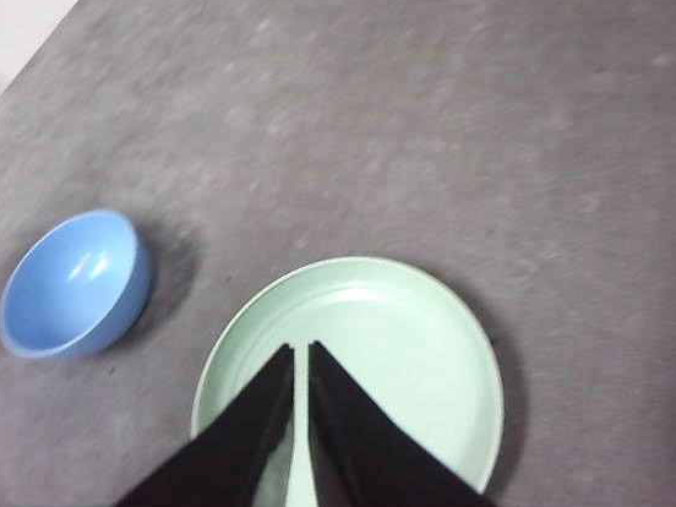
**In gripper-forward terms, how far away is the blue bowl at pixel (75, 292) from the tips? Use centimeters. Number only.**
34.9

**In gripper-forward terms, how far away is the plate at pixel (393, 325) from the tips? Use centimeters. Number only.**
22.6

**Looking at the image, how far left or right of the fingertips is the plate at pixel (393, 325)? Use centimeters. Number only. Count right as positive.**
+6.5

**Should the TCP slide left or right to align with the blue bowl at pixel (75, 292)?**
left

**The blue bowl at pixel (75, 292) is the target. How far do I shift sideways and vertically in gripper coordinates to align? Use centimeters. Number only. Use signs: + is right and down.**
-20.5, +16.6

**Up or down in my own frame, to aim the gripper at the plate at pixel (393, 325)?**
down

